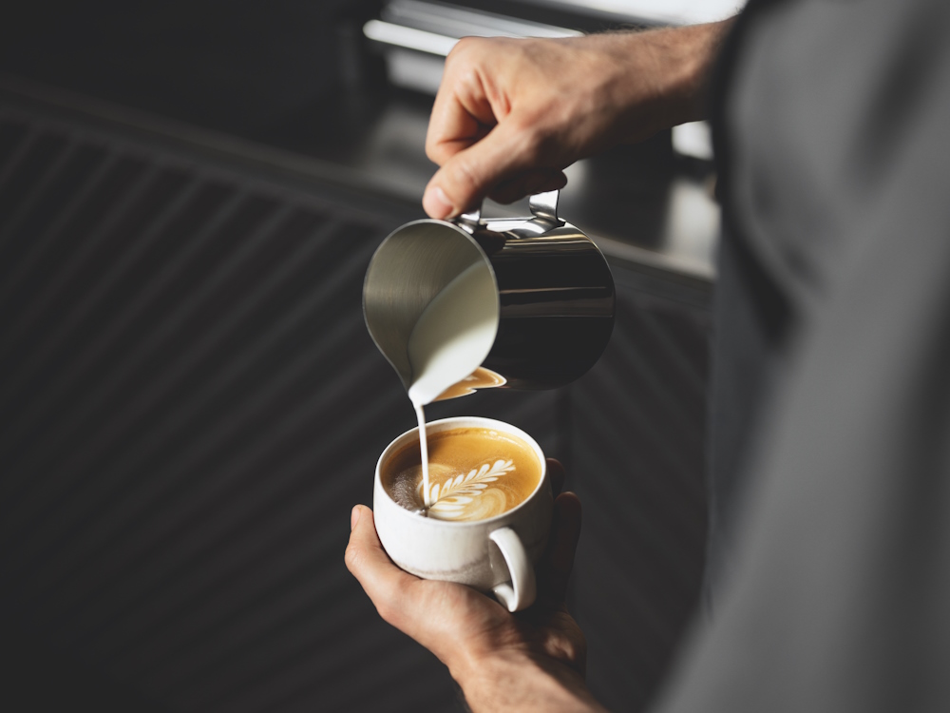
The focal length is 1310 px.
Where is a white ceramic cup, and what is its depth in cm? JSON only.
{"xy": [473, 540], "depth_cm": 65.1}
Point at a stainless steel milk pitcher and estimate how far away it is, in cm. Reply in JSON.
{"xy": [524, 290], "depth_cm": 64.7}
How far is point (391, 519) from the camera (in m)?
0.67
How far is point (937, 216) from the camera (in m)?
0.38
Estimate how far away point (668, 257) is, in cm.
94.0
